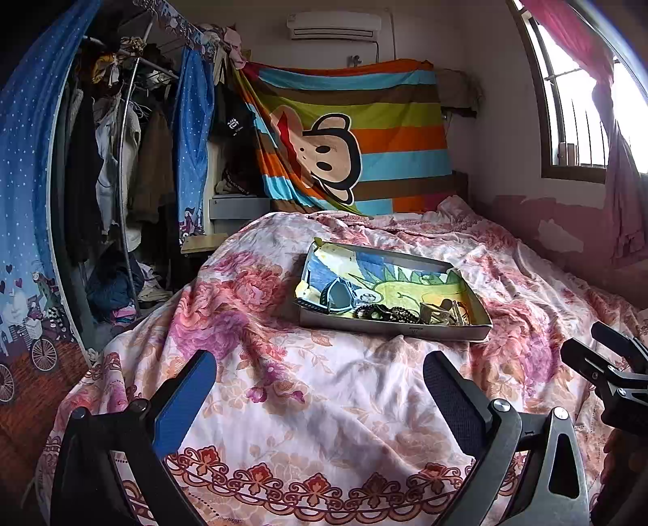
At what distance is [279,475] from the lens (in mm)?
165

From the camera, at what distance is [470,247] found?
1075mm

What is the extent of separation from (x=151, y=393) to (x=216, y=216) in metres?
1.41

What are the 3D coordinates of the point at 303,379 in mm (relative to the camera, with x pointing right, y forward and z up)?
(-19, 278, -114)

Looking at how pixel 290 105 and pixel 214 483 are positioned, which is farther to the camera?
pixel 290 105

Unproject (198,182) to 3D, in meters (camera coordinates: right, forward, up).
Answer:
(-0.588, 1.033, 0.480)

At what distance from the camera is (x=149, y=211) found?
2.575ft

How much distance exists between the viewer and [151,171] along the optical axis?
753 millimetres

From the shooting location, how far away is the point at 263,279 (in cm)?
49.4

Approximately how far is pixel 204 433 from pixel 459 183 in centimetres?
219.6

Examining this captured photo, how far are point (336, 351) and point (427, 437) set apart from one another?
0.18 meters

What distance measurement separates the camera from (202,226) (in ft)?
4.46

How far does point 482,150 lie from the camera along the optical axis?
149.7 centimetres

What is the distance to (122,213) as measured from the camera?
0.70 meters

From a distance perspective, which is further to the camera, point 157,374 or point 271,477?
point 157,374

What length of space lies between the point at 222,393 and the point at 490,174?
209.2 cm
